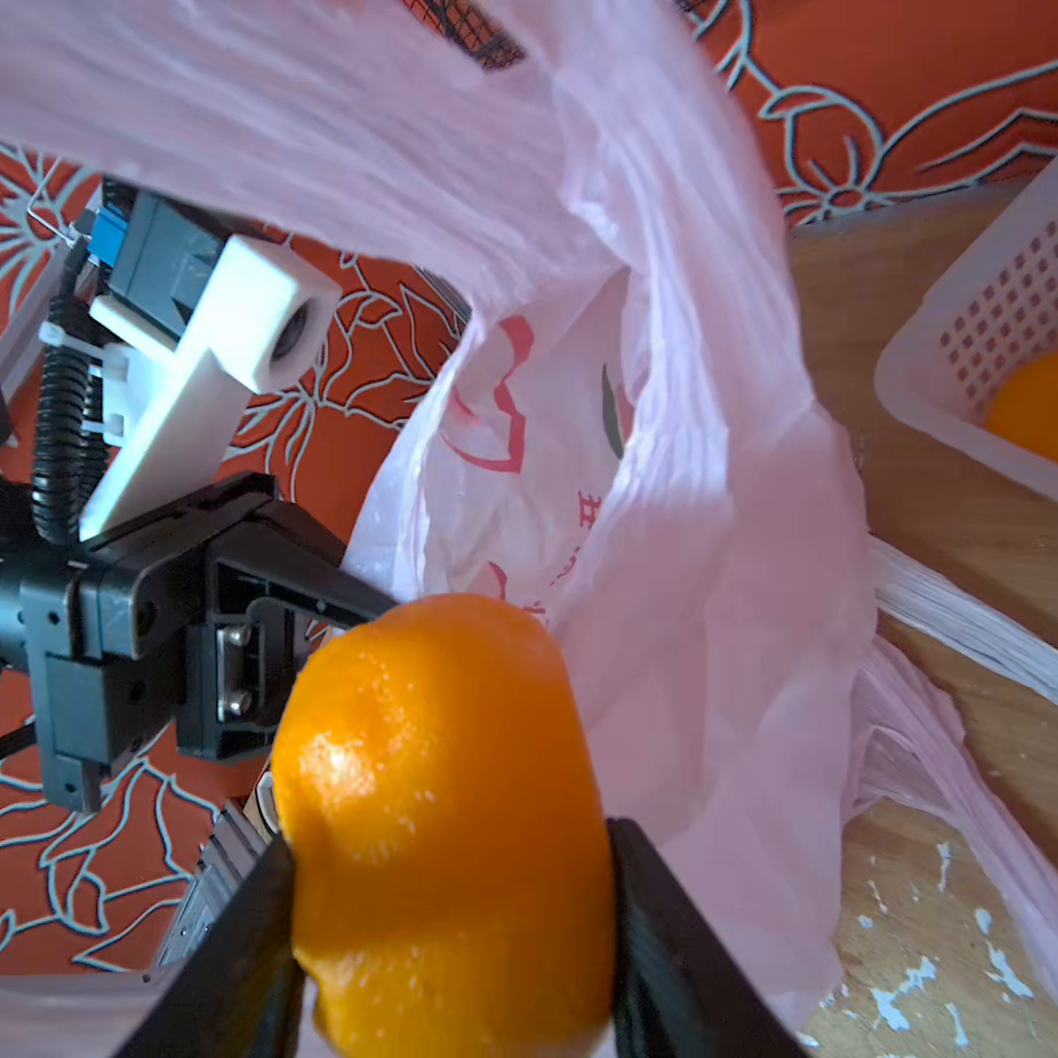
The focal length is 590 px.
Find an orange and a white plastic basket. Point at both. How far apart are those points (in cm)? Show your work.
Orange: at (435, 784), depth: about 7.9 cm
White plastic basket: at (1035, 255), depth: about 32.9 cm
Offset in the image plane: about 36.5 cm
Depth offset = 32.9 - 7.9 = 25.0 cm
Total distance = sqrt(offset in the image plane^2 + depth offset^2) = sqrt(36.5^2 + 25.0^2) = 44.2 cm
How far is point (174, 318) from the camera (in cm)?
15.6
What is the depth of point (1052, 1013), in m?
0.267
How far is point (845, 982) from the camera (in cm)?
31.4
